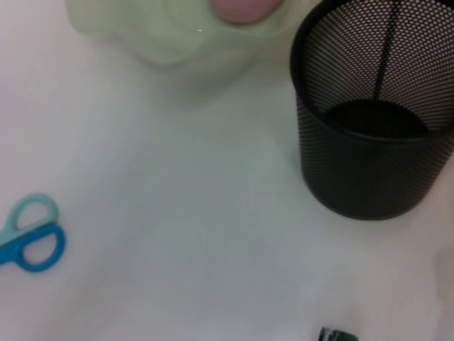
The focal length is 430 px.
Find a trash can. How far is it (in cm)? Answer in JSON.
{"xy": [372, 60], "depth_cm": 24.1}
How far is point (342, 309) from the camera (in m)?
0.237
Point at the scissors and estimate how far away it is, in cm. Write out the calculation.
Pixel: (15, 239)
Endpoints: (32, 195), (32, 271)
Size in the image = 271 - 195 = 76 px
Real size ≈ 5.4 cm
Depth = focal length * real size / size in the image = 430 * 5.4 / 76 = 30.6 cm
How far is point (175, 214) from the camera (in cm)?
27.8
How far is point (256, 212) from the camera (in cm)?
26.8
